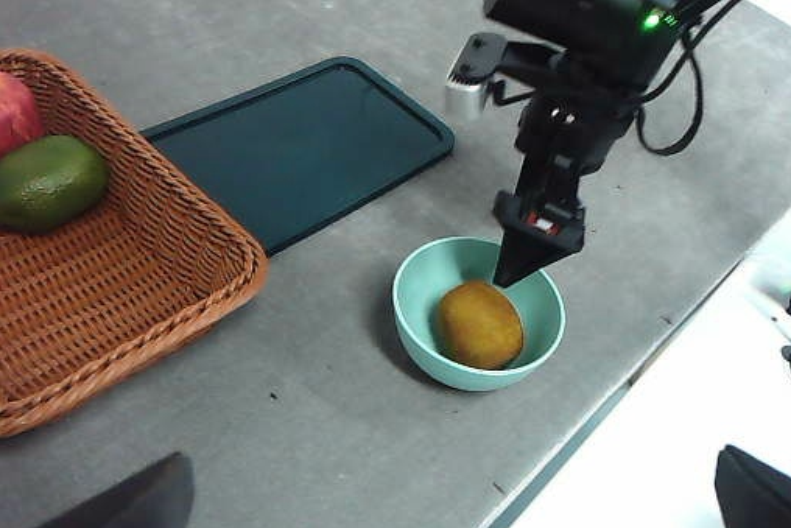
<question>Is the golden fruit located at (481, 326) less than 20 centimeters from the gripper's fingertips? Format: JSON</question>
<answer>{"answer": false}</answer>
